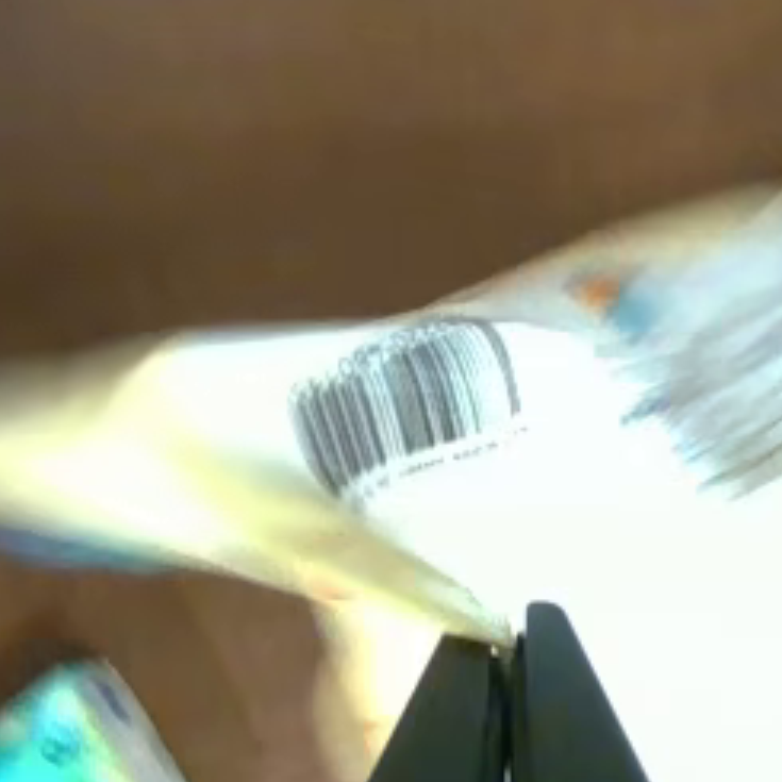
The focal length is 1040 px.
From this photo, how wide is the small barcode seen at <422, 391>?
2.9 centimeters
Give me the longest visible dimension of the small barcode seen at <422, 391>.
5.5 centimeters
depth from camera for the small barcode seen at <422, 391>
25.7 centimeters
